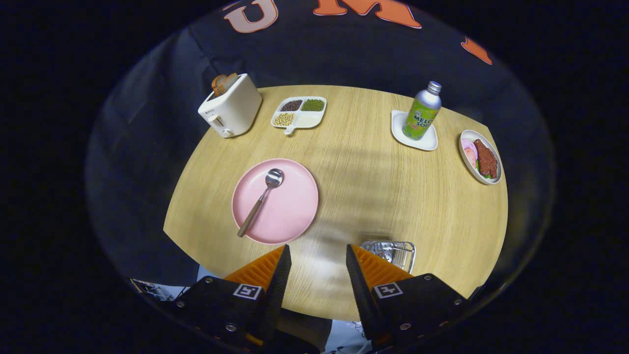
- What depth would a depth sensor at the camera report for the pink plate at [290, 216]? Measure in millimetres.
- Approximately 324 mm.
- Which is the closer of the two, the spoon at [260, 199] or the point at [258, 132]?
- The spoon at [260, 199].
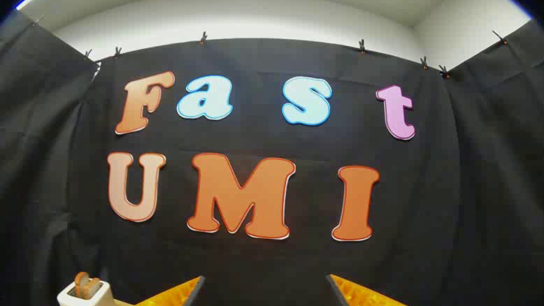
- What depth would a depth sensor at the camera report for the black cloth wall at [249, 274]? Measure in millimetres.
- Approximately 683 mm.
